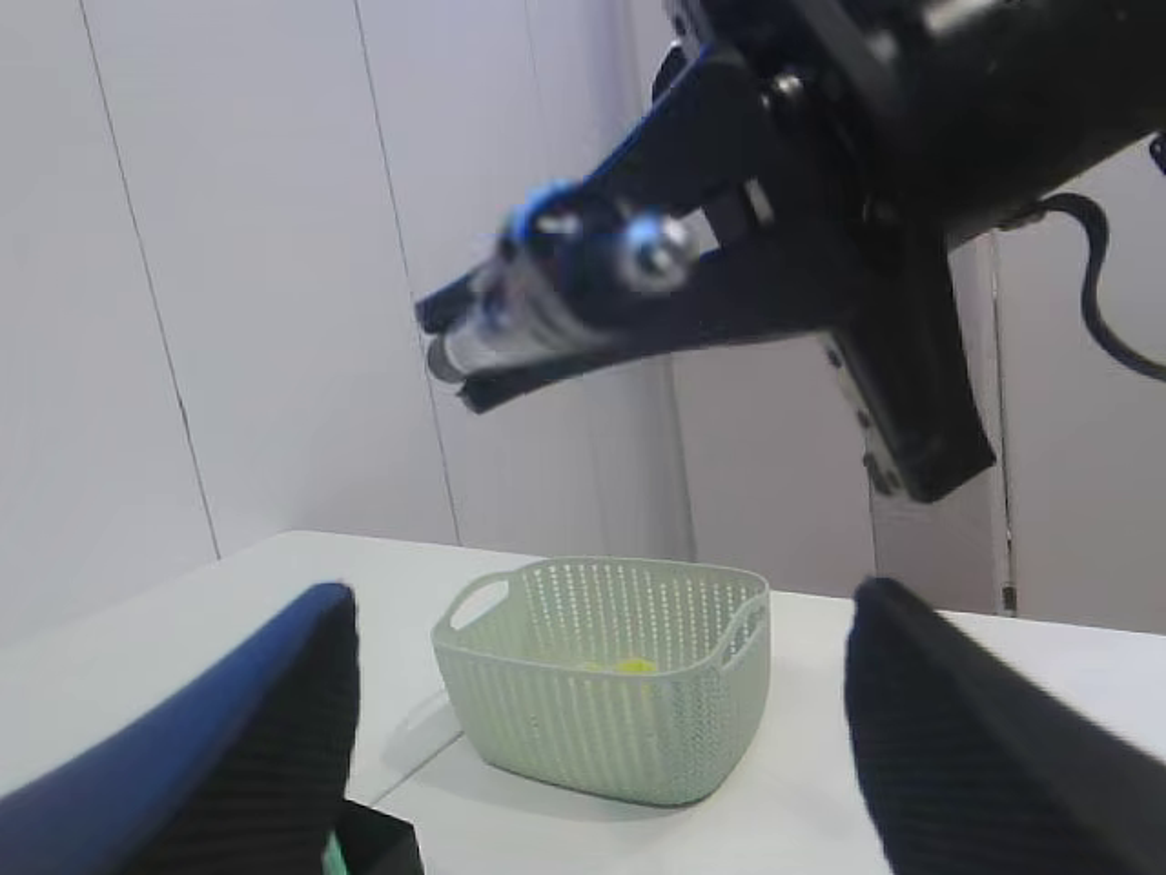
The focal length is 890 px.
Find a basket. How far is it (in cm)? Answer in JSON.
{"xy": [611, 720], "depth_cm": 51.2}
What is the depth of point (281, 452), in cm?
118.2
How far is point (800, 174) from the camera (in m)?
0.197
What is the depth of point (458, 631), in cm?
62.5
